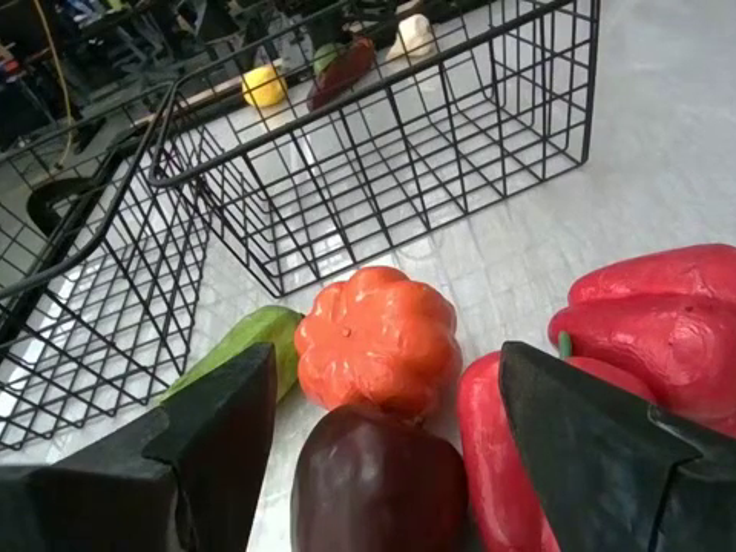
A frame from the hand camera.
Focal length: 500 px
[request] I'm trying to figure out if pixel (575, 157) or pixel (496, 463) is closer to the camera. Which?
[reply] pixel (496, 463)
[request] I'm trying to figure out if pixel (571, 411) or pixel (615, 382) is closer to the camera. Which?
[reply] pixel (571, 411)
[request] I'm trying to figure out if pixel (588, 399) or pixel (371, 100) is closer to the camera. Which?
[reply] pixel (588, 399)
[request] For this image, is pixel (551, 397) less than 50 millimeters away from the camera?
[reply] no
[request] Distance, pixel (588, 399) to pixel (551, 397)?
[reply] 8 millimeters
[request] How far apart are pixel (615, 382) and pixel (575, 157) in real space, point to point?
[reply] 242 millimeters
